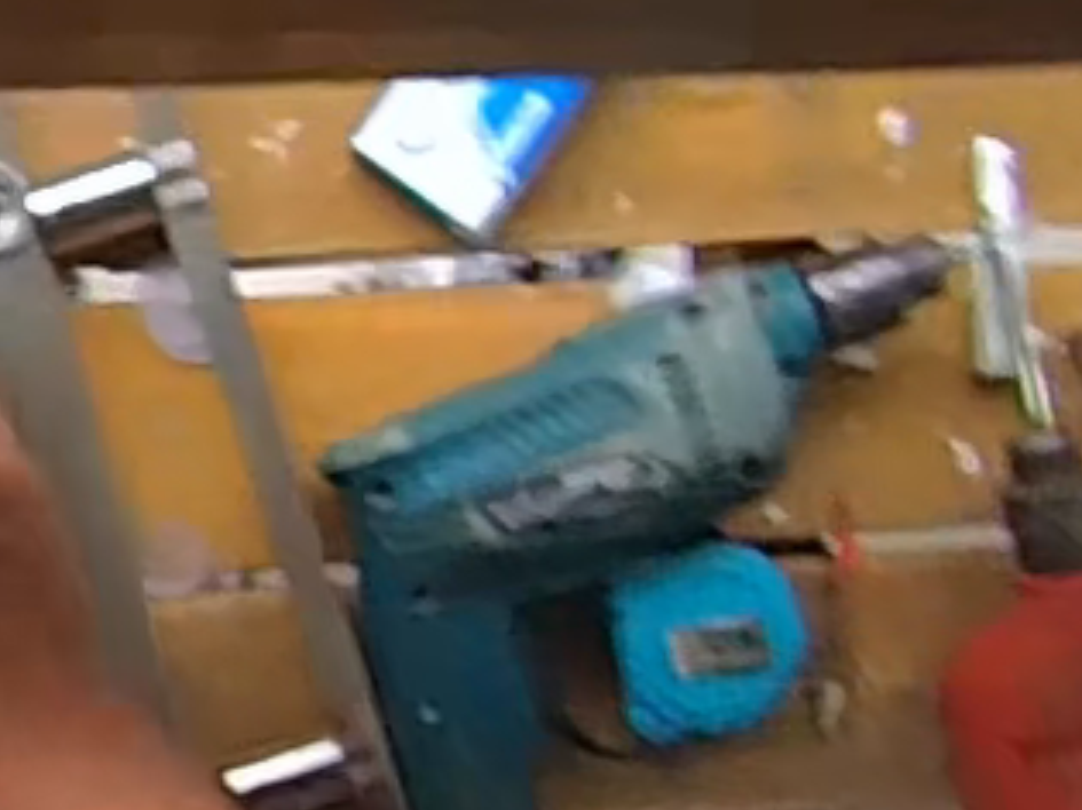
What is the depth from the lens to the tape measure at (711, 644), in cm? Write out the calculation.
Opposite edges: (712, 540), (712, 744)
Physical size parallel to the image plane ≈ 7.1 cm
Size in pixels = 744 - 540 = 204 px
Focal length ≈ 1930 px
Depth = focal length * physical size / size in pixels = 1930 * 7.1 / 204 = 67.2 cm
